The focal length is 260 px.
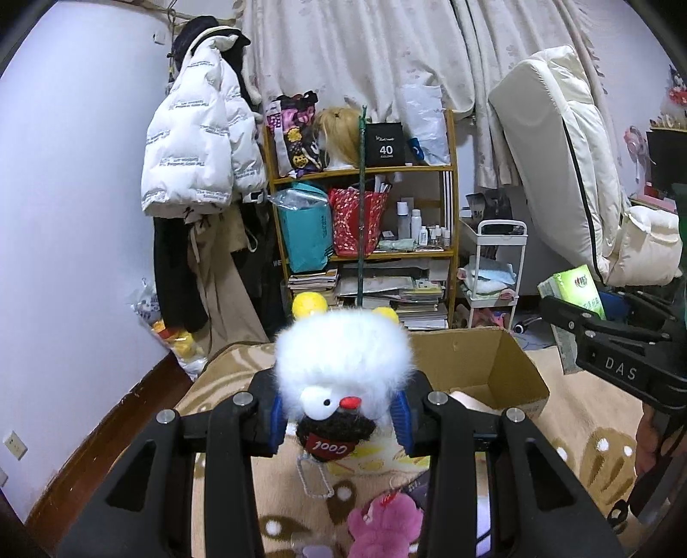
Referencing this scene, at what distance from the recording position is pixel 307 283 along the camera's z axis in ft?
3.395

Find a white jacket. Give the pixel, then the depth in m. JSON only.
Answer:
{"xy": [193, 150], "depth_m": 0.596}

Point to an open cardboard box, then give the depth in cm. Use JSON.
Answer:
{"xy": [484, 364], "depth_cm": 33.6}

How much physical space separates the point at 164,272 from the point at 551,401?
1126mm

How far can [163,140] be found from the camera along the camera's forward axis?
0.552 meters

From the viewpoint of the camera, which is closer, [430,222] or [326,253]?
[326,253]

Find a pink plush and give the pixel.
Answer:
(384,526)

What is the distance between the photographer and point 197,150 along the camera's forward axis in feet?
1.977

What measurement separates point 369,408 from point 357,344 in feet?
0.081

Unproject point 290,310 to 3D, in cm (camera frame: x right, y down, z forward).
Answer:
(-21.5, 13.1, 112.6)

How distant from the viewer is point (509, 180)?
87.3 cm

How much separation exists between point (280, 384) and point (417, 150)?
97.9 centimetres

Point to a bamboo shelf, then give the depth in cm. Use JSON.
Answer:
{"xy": [366, 171], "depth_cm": 87.3}

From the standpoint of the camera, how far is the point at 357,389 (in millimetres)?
82

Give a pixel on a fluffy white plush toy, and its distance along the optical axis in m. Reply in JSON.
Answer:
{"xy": [343, 360], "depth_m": 0.081}

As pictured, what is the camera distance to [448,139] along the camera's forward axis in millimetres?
803

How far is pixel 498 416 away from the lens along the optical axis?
0.066 m

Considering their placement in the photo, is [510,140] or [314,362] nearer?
[314,362]

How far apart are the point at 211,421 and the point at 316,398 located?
0.034 m

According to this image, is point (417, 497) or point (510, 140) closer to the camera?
point (417, 497)

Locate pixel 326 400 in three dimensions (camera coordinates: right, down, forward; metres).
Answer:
(-0.005, 0.040, 0.082)

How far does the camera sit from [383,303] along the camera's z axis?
1.076 metres
